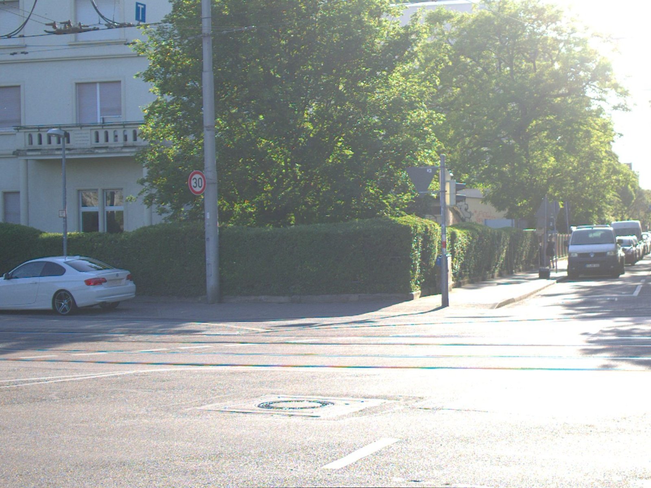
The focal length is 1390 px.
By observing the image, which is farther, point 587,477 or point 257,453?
point 257,453

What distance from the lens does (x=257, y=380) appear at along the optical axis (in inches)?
580

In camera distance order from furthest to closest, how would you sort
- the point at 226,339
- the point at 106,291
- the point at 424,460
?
1. the point at 106,291
2. the point at 226,339
3. the point at 424,460

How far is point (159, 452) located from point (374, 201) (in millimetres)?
29255

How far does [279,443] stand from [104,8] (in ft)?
161

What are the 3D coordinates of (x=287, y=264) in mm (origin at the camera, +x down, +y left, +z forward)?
(493, 931, 33975)

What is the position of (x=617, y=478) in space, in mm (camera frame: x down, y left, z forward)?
(1413, -1773, 8448)

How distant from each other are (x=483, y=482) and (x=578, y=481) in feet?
1.88

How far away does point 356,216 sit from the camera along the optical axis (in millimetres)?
39401

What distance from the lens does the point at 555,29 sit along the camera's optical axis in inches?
2871

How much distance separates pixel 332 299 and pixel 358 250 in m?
1.34

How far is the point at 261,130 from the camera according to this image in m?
41.3

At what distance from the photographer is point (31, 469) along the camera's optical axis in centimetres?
883

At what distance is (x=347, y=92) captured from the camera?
1590 inches

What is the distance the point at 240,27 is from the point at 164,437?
29128mm

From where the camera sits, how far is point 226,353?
19.4 m

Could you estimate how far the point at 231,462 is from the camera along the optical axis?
29.3 ft

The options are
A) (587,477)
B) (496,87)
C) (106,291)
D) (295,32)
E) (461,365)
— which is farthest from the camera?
(496,87)

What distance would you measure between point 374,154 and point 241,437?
29451 mm

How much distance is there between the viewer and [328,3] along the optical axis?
4037cm

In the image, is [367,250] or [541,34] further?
[541,34]

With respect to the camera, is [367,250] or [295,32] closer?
[367,250]

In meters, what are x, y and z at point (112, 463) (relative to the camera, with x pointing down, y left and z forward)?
(1.40, 1.37, 9.00)
